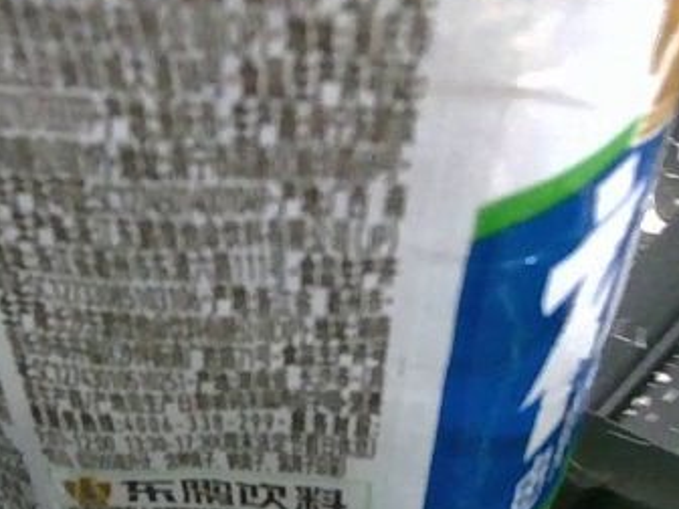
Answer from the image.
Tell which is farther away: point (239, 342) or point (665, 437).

It's point (665, 437).

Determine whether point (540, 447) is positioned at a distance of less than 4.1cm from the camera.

No

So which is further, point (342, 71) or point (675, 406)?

Probably point (675, 406).

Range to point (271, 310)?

Maybe 6.5cm.

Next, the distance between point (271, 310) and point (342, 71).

They're about 2.1cm apart.

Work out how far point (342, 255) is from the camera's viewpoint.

6.2cm, roughly.

